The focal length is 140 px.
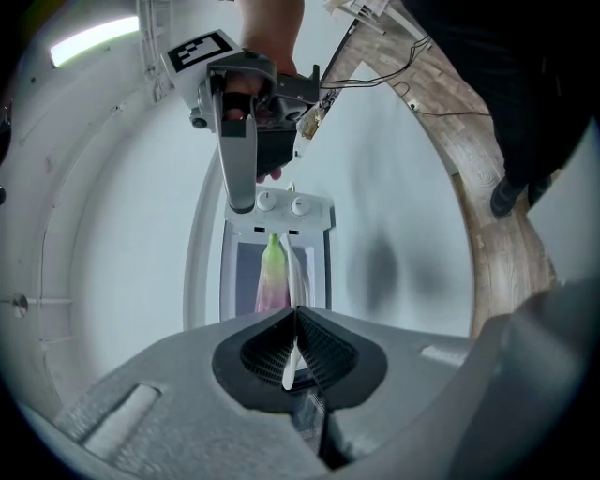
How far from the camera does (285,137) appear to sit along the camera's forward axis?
15.4 centimetres

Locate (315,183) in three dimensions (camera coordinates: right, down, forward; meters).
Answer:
(0.056, -0.184, 0.471)

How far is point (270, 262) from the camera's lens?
0.148 m

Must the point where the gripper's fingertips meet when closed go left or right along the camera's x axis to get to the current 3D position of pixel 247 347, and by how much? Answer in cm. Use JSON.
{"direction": "left", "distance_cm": 3.3}

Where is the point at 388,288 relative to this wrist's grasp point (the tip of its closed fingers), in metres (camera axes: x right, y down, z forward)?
(0.136, 0.030, 0.089)

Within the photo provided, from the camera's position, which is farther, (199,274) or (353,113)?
(199,274)

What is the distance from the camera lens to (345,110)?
30.5 centimetres

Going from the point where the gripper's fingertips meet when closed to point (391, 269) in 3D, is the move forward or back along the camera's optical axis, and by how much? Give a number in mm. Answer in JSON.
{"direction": "forward", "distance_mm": 88}

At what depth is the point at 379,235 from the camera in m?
0.226

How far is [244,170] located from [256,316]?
0.376 feet

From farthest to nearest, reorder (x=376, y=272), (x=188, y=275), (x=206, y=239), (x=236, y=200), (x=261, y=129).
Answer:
(x=206, y=239) → (x=188, y=275) → (x=376, y=272) → (x=261, y=129) → (x=236, y=200)

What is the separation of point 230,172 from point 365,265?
0.850ft

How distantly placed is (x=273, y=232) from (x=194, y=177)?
150.8 cm

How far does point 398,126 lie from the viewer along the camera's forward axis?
0.172 metres

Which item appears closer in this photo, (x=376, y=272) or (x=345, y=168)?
(x=376, y=272)

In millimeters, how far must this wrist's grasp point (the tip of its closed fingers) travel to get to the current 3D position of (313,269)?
235

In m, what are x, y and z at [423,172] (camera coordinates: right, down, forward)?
(0.171, -0.089, 0.148)

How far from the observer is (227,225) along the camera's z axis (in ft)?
0.924

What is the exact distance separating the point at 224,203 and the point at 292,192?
1341 mm

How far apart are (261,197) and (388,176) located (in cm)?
24.1

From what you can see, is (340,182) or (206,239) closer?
(340,182)

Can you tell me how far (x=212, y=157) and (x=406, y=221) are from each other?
6.249 feet

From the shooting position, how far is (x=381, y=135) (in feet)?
0.690

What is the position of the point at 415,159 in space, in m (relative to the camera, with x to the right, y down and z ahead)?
(0.169, -0.111, 0.156)

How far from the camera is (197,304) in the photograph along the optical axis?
1.047 meters

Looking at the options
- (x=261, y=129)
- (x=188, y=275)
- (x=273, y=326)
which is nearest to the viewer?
(x=273, y=326)

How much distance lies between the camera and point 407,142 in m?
0.164
